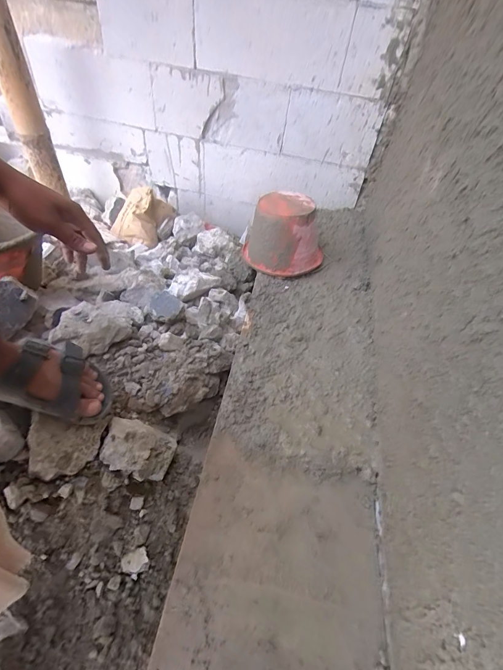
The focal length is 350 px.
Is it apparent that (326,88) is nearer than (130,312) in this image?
No

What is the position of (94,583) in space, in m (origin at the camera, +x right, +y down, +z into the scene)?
(-0.235, 0.374, 0.509)

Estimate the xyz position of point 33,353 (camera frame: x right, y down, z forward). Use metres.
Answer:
(-0.324, 0.028, 0.510)

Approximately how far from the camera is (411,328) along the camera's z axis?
0.649m

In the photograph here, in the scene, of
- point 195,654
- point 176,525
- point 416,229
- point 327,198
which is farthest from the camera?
point 327,198

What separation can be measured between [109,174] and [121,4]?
553mm

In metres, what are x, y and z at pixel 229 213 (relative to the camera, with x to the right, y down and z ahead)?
(-0.093, -0.521, 1.495)

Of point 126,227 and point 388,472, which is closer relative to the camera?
point 388,472

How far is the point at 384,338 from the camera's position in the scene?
787 mm

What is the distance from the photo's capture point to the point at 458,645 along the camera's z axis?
353mm

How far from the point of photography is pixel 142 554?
0.543m

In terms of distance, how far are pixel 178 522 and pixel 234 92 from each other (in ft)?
4.142

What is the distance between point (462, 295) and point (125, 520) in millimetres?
635

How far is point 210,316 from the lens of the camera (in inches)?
34.27

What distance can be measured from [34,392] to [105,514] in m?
0.231

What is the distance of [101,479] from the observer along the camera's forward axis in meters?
0.545

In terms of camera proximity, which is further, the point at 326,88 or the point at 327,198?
the point at 327,198

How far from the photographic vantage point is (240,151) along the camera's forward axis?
131.4 cm

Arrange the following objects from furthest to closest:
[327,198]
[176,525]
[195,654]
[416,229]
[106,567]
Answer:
[327,198], [416,229], [176,525], [106,567], [195,654]

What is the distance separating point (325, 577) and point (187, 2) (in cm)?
148.9

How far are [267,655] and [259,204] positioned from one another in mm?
938

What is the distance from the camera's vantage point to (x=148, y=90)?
48.86 inches

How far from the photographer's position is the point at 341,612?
0.505 m
